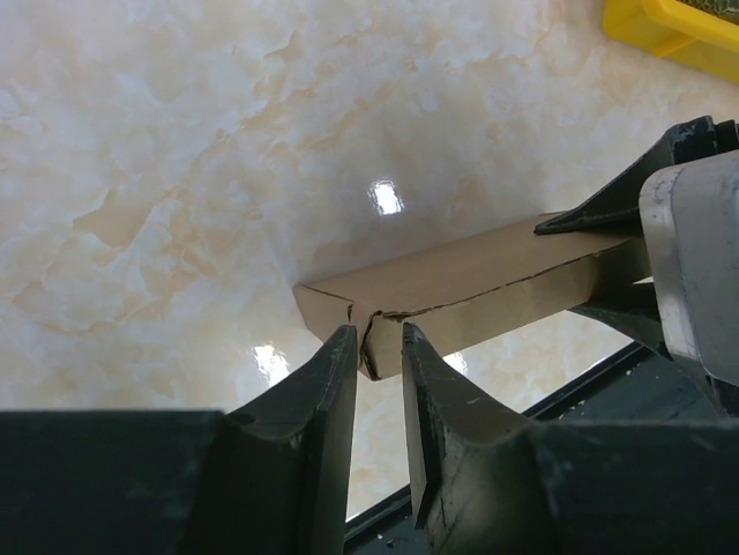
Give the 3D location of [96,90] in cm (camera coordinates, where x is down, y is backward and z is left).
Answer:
(-10.6, -25.2, 15.7)

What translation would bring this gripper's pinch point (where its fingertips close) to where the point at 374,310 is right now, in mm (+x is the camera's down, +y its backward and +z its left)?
(-7, -16, 1)

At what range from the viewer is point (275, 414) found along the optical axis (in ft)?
0.252

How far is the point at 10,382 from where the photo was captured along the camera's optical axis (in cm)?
24.5

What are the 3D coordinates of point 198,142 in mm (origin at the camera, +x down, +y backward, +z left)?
(-81, -270, 107)

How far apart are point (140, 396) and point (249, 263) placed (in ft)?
0.334

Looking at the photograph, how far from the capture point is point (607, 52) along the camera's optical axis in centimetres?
36.6

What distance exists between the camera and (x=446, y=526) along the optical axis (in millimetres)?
63

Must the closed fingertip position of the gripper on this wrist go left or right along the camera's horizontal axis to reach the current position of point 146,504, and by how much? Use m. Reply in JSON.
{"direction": "left", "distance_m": 0.017}

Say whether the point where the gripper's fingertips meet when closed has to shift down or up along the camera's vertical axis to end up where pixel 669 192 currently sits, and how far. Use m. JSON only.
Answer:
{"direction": "up", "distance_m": 0.044}

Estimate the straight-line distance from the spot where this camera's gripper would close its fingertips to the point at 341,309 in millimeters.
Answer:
55

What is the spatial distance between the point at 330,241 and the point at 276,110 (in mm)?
89

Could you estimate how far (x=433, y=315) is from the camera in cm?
15.9

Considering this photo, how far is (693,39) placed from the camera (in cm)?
33.1

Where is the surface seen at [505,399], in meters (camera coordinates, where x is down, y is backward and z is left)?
(0.094, -0.349, -0.101)

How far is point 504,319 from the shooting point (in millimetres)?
176

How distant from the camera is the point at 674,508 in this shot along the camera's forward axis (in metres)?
0.030

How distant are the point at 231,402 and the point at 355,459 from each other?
0.094 m

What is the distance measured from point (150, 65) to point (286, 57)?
0.264 feet

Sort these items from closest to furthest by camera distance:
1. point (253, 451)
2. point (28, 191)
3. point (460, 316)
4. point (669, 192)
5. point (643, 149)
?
point (253, 451) < point (669, 192) < point (460, 316) < point (28, 191) < point (643, 149)

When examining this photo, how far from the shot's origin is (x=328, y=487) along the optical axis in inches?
2.69

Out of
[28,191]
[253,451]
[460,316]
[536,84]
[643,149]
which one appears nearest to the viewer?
[253,451]

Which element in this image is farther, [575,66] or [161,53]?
[575,66]

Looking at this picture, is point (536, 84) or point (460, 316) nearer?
point (460, 316)

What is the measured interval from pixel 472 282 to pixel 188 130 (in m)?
0.195

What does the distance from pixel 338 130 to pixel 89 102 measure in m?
0.144

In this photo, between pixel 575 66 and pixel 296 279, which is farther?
pixel 575 66
